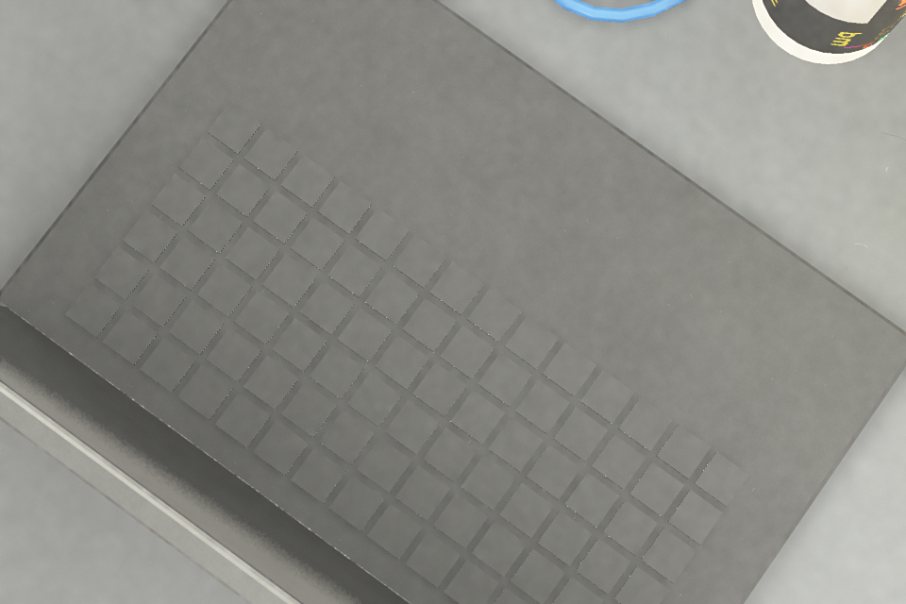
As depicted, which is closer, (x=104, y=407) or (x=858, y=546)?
(x=104, y=407)

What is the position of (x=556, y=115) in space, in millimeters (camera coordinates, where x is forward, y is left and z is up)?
(763, -43, 78)

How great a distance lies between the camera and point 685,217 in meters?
0.758

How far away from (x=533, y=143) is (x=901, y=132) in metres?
0.160

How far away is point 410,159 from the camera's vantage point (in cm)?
75.7

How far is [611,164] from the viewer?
29.92 inches

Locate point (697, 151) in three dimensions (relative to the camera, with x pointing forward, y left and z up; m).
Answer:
(0.775, -0.104, 0.064)

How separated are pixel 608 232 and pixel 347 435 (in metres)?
0.137

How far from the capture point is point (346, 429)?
73.7 centimetres

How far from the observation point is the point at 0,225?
0.758 m

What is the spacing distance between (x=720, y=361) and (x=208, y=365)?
0.688 feet

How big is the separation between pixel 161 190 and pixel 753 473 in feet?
0.881

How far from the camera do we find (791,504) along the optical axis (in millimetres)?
740

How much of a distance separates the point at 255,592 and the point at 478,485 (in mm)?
210

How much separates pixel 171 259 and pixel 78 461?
0.704 feet

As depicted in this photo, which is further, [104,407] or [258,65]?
[258,65]

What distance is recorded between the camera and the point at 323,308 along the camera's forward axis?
2.442 feet

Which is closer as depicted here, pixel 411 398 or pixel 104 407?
pixel 104 407

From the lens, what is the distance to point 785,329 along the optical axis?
75.2cm

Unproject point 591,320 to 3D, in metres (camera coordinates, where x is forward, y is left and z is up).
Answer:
(0.749, -0.057, -0.008)

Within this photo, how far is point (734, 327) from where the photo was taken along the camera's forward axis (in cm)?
75.1
